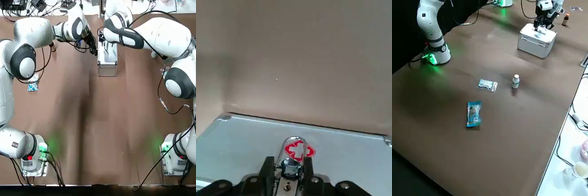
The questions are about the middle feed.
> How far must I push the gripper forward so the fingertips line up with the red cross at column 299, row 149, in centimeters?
Looks like 3.6 cm.
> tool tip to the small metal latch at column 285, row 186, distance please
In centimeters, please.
Estimated at 1.8 cm.
